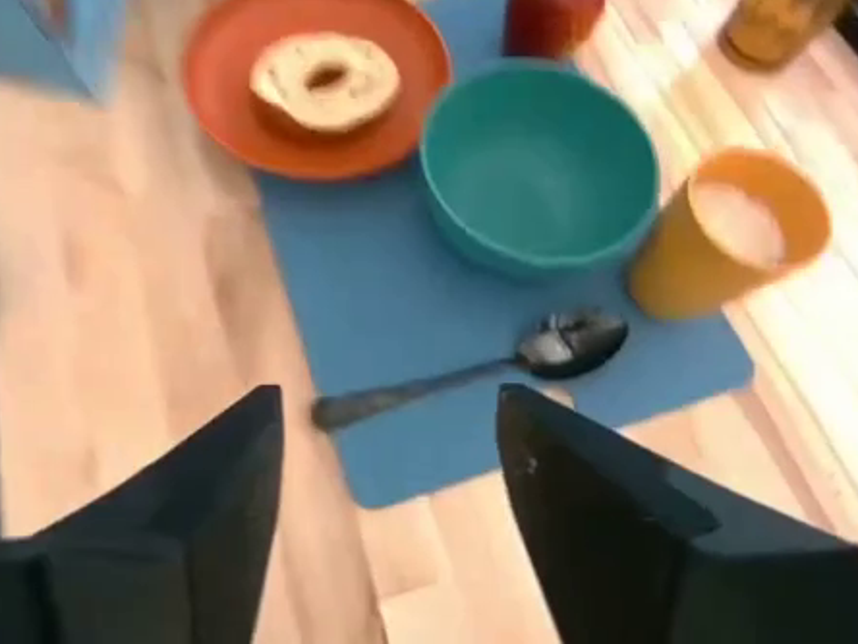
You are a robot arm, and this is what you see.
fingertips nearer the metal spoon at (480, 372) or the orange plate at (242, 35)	The metal spoon
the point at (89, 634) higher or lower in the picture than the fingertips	Lower
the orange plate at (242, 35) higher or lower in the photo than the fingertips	Higher
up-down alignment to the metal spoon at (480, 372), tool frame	Down: 125 mm
